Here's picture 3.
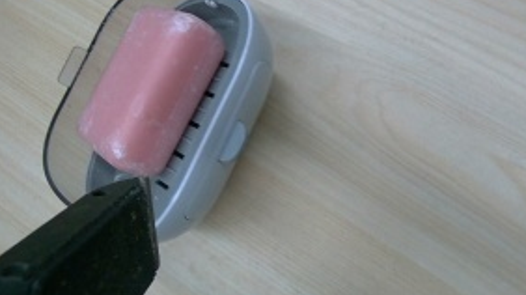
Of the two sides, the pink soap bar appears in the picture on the left.
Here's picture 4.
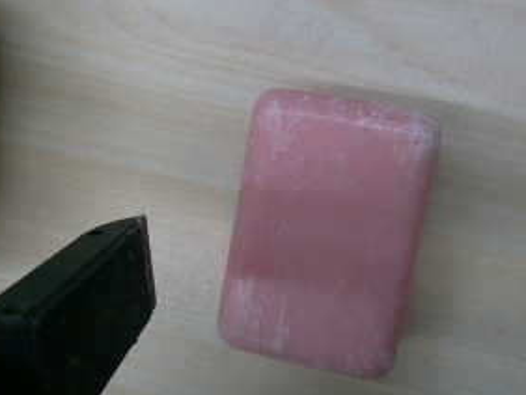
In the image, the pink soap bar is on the right.
